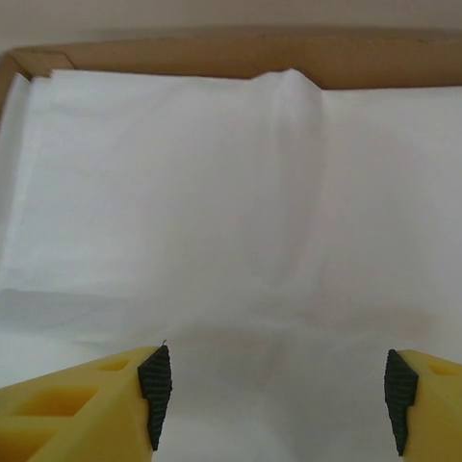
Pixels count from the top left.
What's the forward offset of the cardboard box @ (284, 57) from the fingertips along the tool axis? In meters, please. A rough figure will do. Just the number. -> 0.09
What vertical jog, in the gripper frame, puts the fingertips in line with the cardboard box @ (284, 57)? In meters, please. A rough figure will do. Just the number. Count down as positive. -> -0.07
